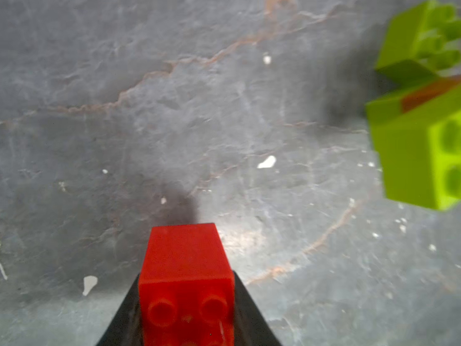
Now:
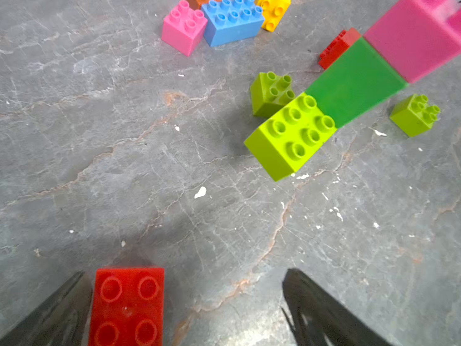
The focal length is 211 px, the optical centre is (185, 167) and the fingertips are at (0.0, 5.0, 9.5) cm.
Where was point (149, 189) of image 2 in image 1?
[207, 142]
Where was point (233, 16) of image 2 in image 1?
out of view
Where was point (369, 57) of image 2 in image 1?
out of view
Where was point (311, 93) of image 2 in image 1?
out of view
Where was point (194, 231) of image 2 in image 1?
[245, 207]
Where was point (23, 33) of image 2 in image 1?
out of view
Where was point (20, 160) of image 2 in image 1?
[40, 47]
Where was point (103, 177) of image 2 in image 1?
[152, 109]
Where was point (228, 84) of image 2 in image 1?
[364, 1]
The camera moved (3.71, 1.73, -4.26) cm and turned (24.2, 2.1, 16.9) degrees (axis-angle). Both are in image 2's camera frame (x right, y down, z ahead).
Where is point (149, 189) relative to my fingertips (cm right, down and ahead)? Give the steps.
Same point in image 1: (207, 142)
Lens distortion: small
Without the rotation = (207, 142) rotated by (-24.2, -2.1, -16.9) degrees = (205, 227)
Shift in x = 205 - 149 = 56 px
Pixels from centre = 205 - 185 = 20 px
Depth = (focal length * move right - pixels from centre * move ahead) / shift = (211 * 3.71 - 20 * (-4.26)) / 56 = (782.81 - (-85.2)) / 56 = 868.01 / 56 = 15.5 cm
Right of the camera = (x - centre x) * depth / focal length = (149 - 185) * 15.5 / 211 = -2.6 cm
Down from the camera = (y - centre y) * depth / focal length = (189 - 167) * 15.5 / 211 = 1.6 cm
Offset = (right, down, depth) - fingertips = (-2.6, 1.6, 15.5) - (0.0, 5.0, 9.5) = (-2.6, -3.4, 6.0) cm
Between the fingers? no
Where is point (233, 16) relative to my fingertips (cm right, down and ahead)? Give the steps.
Same point in image 1: out of view, so can't triangulate
Depth by eye ≈ 20.3 cm
Right of the camera ≈ 4.6 cm
Down from the camera ≈ -13.6 cm
Offset = (right, down, depth) - fingertips = (4.6, -13.6, 20.3) - (0.0, 5.0, 9.5) = (4.6, -18.6, 10.8) cm
Between the fingers? no
